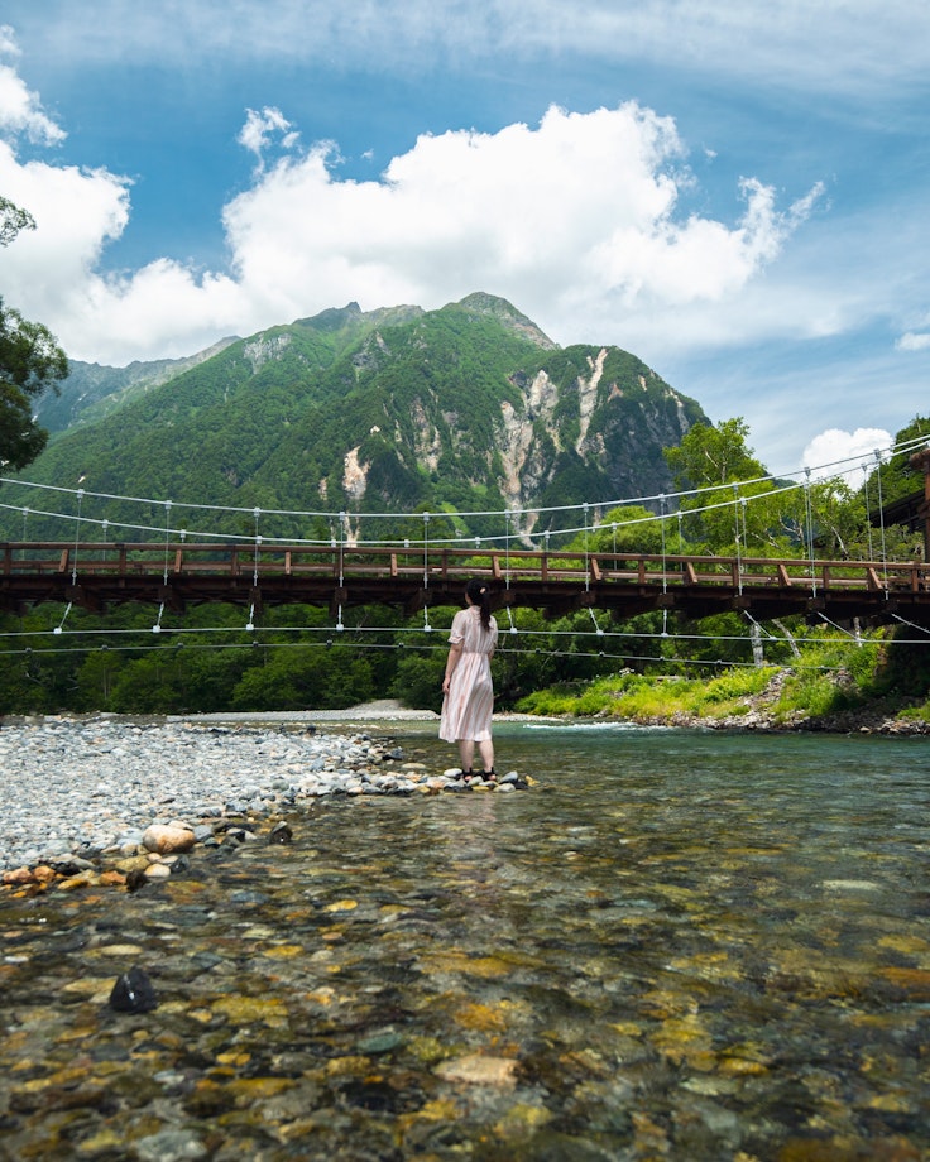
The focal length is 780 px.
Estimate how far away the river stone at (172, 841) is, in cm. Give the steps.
Edges: (142, 840), (195, 838)
Physical size ~ 33.2 cm
Size in pixels = sqrt((195 - 142)**2 + (840 - 838)**2) = 53 px
Depth = focal length * physical size / size in pixels = 780 * 33.2 / 53 = 488.6 cm
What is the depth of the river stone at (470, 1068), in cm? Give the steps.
Edges: (433, 1068), (516, 1077)
Physical size ~ 21.3 cm
Size in pixels = sqrt((516 - 433)**2 + (1077 - 1068)**2) = 83 px
Depth = focal length * physical size / size in pixels = 780 * 21.3 / 83 = 200.2 cm
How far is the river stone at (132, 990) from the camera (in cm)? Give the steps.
Edges: (108, 1001), (157, 1001)
Physical size ~ 15.2 cm
Size in pixels = 157 - 108 = 49 px
Depth = focal length * physical size / size in pixels = 780 * 15.2 / 49 = 242.0 cm
